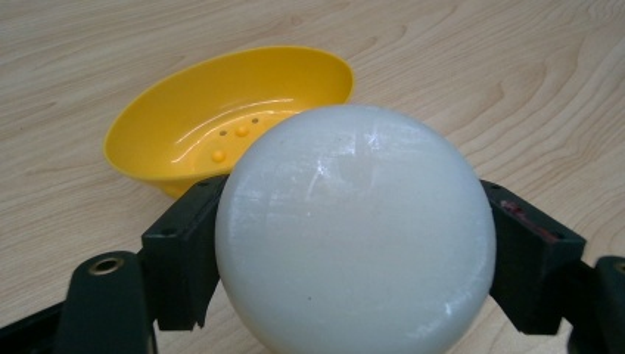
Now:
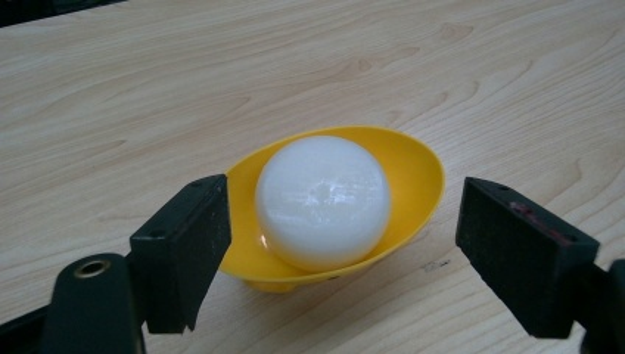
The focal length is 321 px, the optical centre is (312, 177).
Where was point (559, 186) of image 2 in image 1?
[484, 105]
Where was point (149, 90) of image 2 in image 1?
[82, 57]
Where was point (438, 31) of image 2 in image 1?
out of view
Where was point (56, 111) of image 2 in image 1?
out of view
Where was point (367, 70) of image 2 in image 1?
[300, 24]
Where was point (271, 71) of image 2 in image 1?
[206, 32]
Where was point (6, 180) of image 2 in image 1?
out of view
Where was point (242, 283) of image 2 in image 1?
hidden
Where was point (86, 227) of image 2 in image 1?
[12, 182]
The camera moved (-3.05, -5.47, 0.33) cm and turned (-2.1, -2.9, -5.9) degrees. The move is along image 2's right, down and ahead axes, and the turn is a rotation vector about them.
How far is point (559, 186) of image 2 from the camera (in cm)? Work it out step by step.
In image 1: (484, 105)
Lens distortion: small
Without the rotation = (484, 105) rotated by (2.1, 2.9, 5.9) degrees = (514, 110)
Disparity in y = 110 - 186 = -76 px
Pixels from centre = 110 - 177 = -67 px
Depth = (focal length * move down - pixels from centre * move ahead) / disparity = (321 * (-5.47) - (-67) * 0.33) / (-76) = (-1755.87 - (-22.11)) / (-76) = -1733.76 / (-76) = 22.8 cm
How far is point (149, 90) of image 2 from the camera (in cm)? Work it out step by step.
In image 1: (82, 57)
Lens distortion: small
Without the rotation = (82, 57) rotated by (2.1, 2.9, 5.9) degrees = (116, 26)
Disparity in y = 26 - 90 = -64 px
Pixels from centre = 26 - 177 = -151 px
Depth = (focal length * move down - pixels from centre * move ahead) / disparity = (321 * (-5.47) - (-151) * 0.33) / (-64) = (-1755.87 - (-49.83)) / (-64) = -1706.04 / (-64) = 26.7 cm
